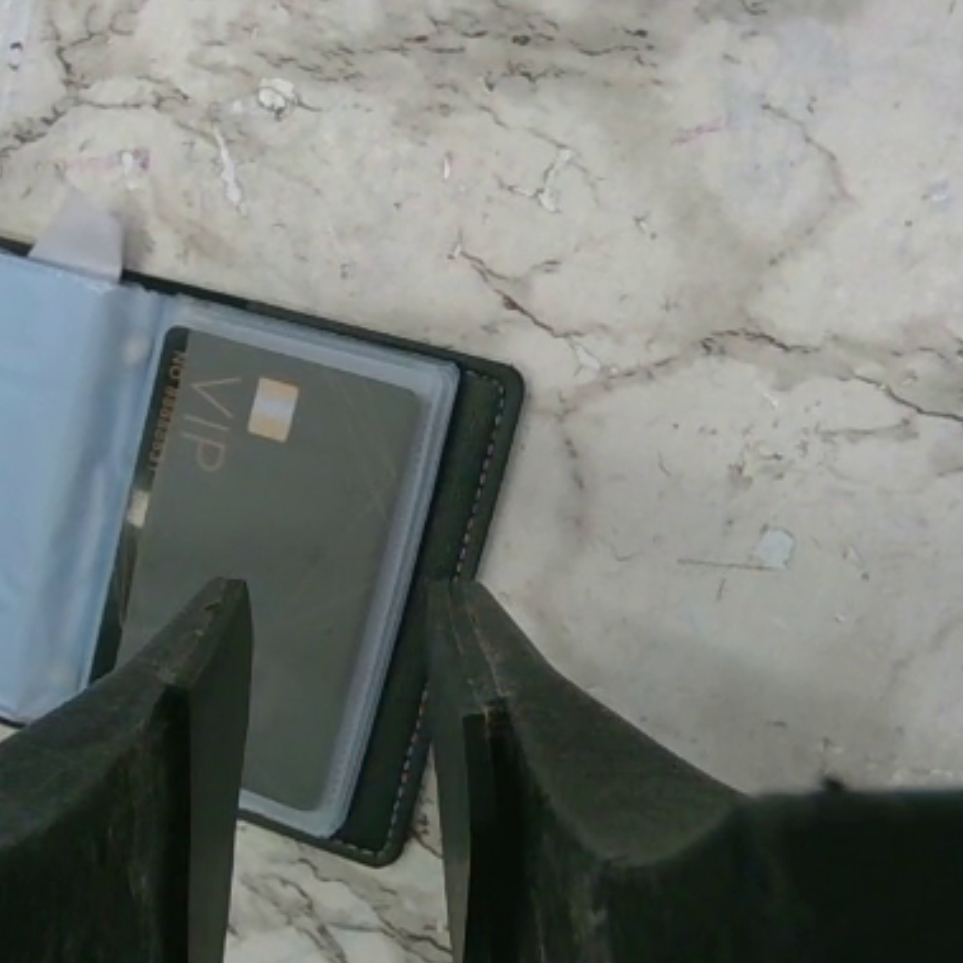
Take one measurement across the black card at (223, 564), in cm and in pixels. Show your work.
Physical span ≈ 5.3 cm
Edges: (125, 544), (376, 596)
Span in pixels = √((376 − 125)² + (596 − 544)²) = 256 px
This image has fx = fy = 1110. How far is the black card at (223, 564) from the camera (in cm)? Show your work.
Distance from the camera = focal length × physical span ÷ span in pixels = 1110 × 5.3 ÷ 256 = 23.0 cm
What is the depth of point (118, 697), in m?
0.101
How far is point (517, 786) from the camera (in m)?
0.082
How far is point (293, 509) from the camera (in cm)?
21.3
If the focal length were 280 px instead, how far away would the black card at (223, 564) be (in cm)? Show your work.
Distance from the camera = focal length × physical span ÷ span in pixels = 280 × 5.3 ÷ 256 = 5.8 cm
